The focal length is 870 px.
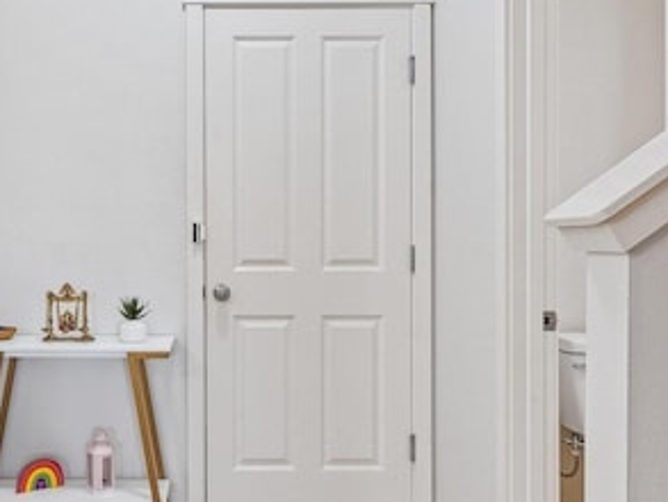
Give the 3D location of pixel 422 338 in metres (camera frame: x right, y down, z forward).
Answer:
(0.30, 0.31, 3.16)

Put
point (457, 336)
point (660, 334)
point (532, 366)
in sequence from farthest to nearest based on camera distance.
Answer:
point (457, 336) > point (532, 366) > point (660, 334)

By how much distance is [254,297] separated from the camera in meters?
3.11

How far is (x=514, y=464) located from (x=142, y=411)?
117 centimetres

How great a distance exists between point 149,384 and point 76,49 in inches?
48.2

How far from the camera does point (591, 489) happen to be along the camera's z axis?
127cm

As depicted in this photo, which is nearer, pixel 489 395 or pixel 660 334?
pixel 660 334

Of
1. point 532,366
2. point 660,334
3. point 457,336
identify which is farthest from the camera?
point 457,336

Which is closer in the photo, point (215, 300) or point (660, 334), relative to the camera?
point (660, 334)

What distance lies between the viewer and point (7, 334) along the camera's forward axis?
111 inches

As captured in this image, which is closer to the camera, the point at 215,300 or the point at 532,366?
the point at 532,366

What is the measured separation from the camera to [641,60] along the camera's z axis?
10.2ft

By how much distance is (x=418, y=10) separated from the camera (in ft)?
10.3

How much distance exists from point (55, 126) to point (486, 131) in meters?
1.48

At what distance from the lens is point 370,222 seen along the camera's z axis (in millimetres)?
3157

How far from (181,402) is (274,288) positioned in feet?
1.73

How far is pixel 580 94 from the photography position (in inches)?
121

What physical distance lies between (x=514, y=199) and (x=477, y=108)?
1.30 ft

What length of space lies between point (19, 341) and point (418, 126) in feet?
5.14

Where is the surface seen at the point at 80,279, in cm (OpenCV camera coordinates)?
(-90, 10, 300)

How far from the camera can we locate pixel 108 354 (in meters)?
2.75

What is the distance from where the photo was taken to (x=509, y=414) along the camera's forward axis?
2.41 m

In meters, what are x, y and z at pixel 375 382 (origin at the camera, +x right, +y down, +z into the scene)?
(0.14, 0.47, 3.18)
